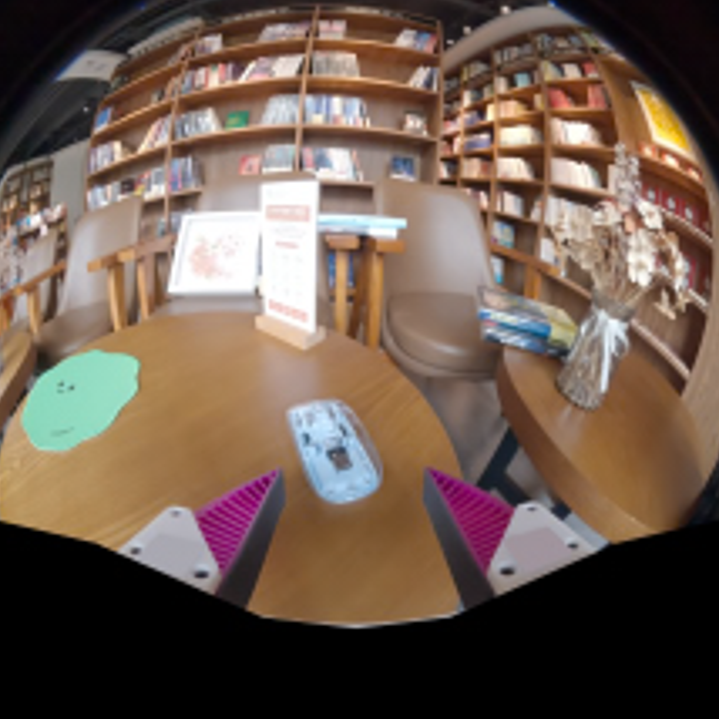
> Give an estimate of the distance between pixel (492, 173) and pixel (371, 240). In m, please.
2.68
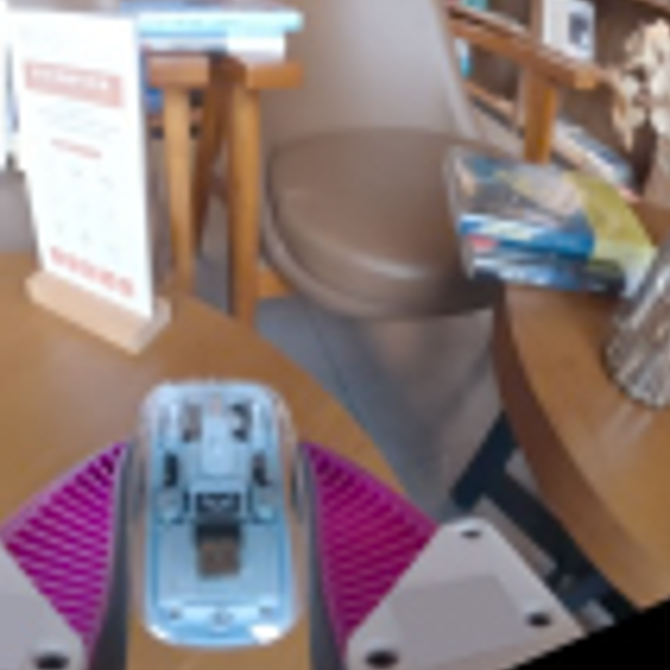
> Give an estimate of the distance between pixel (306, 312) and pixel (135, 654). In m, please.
1.23
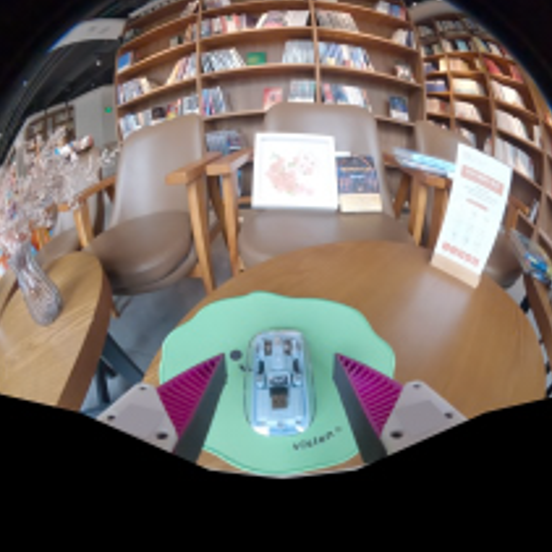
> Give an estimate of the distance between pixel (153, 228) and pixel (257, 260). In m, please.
0.44
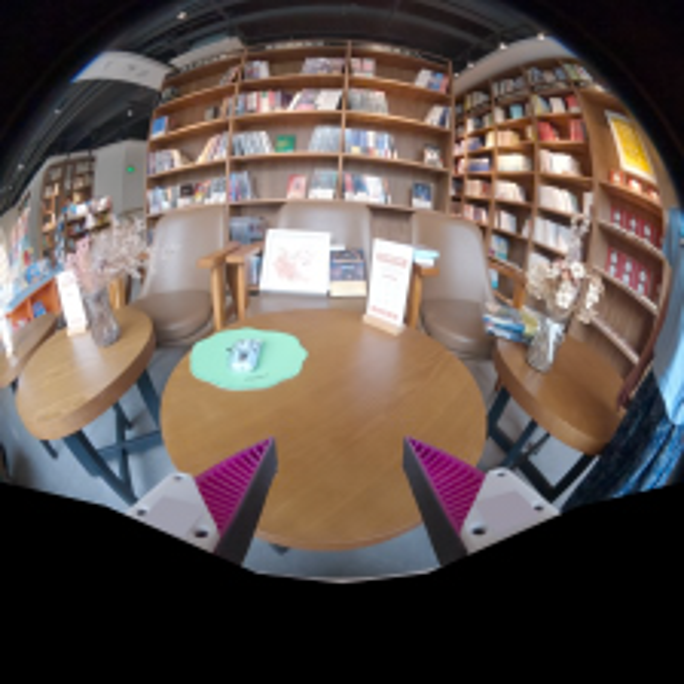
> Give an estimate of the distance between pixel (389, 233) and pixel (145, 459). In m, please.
2.36
